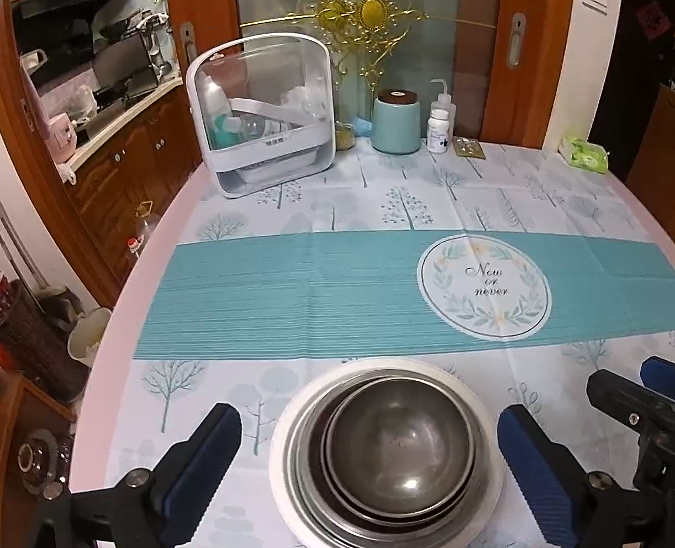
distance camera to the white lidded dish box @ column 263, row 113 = 546 millimeters.
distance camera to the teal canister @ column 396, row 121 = 678 millimeters.
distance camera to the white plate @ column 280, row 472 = 275 millimeters.
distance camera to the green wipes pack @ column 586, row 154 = 713 millimeters.
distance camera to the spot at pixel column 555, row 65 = 619 millimeters.
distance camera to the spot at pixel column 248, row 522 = 257 millimeters.
